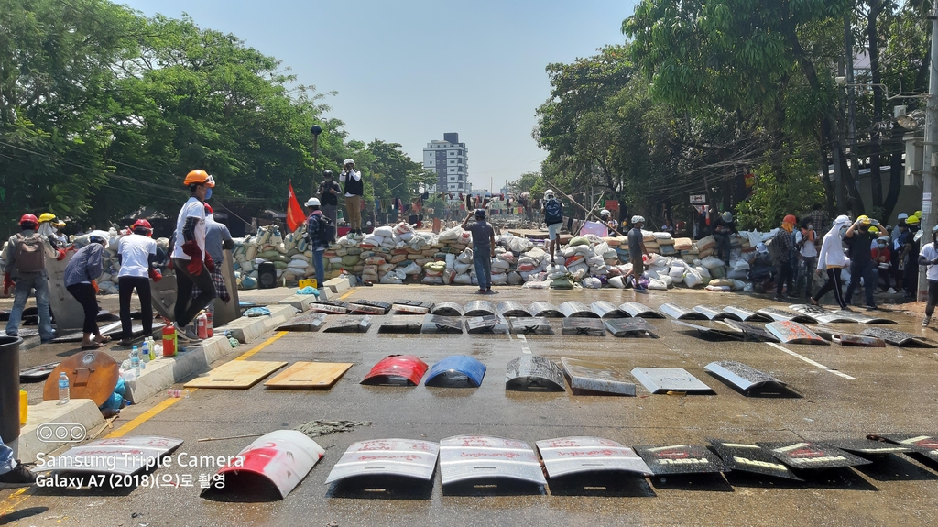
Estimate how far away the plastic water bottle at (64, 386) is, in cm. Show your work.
Edge pixels: (63, 371), (64, 404)
Actual size: about 24.1 cm
Size in the image = sqrt((64 - 63)^2 + (404 - 371)^2) = 33 px
Focal length: about 610 px
Distance = focal length * actual size / size in the image = 610 * 24.1 / 33 = 445.5 cm
